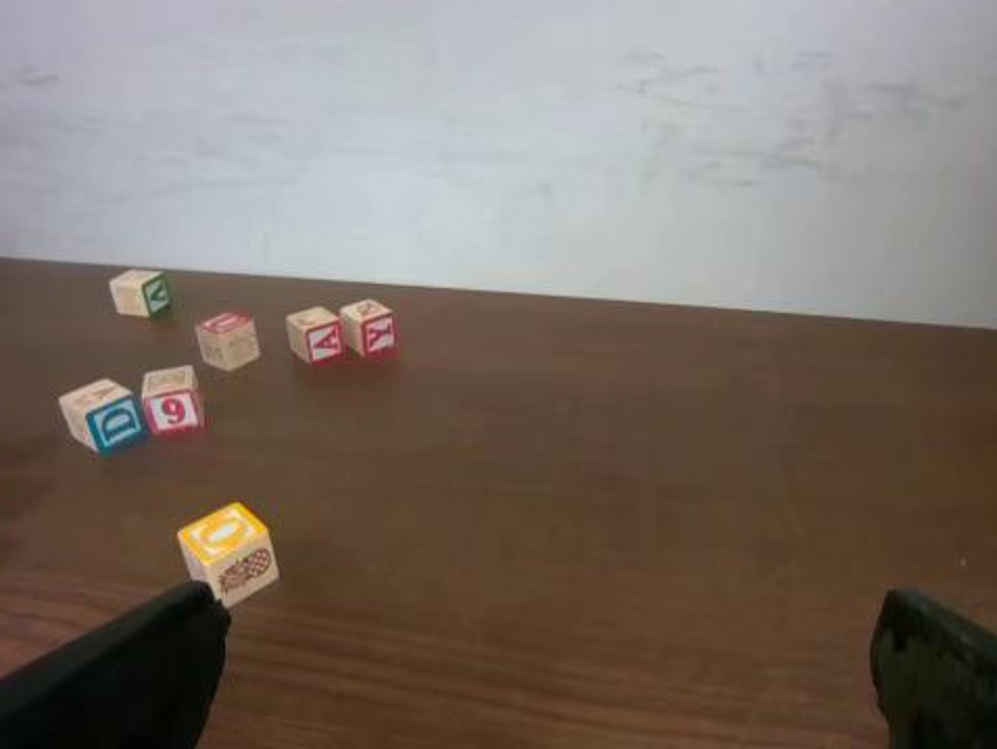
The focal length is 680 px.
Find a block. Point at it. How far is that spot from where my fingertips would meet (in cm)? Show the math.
Where the fingertips would meet: pixel (543, 619), depth ≈ 9.5 cm
Block: pixel (224, 541), depth ≈ 30.3 cm
Forward = object depth - fingertip depth = 30.3 - 9.5 = 20.8 cm
Right of the fingertips ≈ -14.4 cm
Down from the fingertips ≈ 4.2 cm
Distance = √(forward² + right² + down²) = √(20.8² + (-14.4)² + 4.2²) = 25.6 cm
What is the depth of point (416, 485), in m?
0.387
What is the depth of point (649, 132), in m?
0.548
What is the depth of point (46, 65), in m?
0.585
